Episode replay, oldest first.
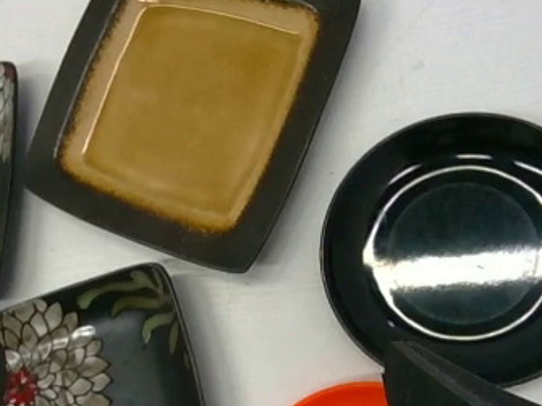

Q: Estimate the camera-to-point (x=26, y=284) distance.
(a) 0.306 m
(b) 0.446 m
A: (b) 0.446 m
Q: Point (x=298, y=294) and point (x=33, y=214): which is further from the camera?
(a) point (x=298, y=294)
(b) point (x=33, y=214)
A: (b) point (x=33, y=214)
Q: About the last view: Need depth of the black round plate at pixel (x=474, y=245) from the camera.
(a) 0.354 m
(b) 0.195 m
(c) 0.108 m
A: (a) 0.354 m
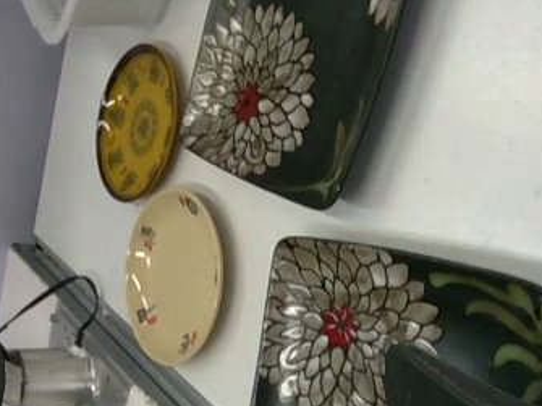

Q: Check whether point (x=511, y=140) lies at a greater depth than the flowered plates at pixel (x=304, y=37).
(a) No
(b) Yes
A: (a) No
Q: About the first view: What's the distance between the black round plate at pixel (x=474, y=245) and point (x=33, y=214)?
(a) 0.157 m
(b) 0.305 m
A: (b) 0.305 m
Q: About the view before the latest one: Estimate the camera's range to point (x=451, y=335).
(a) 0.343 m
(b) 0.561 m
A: (a) 0.343 m
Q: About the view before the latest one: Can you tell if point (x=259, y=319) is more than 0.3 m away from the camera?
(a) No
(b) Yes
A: (b) Yes
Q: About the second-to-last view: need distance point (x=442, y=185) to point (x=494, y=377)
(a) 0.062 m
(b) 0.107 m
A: (b) 0.107 m
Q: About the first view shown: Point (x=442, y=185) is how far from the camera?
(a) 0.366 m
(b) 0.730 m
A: (a) 0.366 m
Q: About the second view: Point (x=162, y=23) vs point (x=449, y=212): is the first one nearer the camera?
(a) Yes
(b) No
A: (b) No
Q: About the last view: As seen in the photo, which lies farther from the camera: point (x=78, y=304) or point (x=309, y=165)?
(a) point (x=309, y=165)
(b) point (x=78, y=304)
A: (b) point (x=78, y=304)
